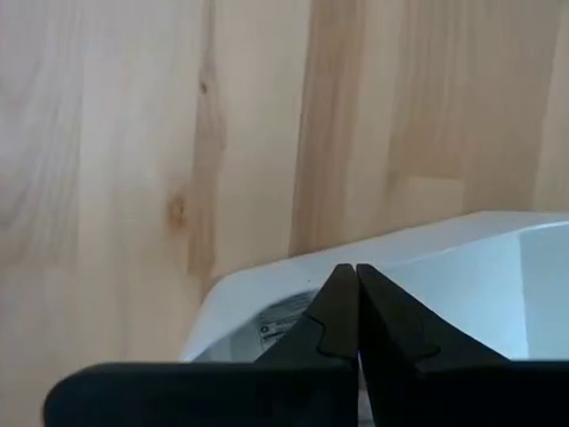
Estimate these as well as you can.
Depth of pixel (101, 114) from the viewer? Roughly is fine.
17 centimeters.

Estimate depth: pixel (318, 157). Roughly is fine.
18 centimeters.

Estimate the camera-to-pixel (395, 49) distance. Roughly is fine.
18 centimeters.

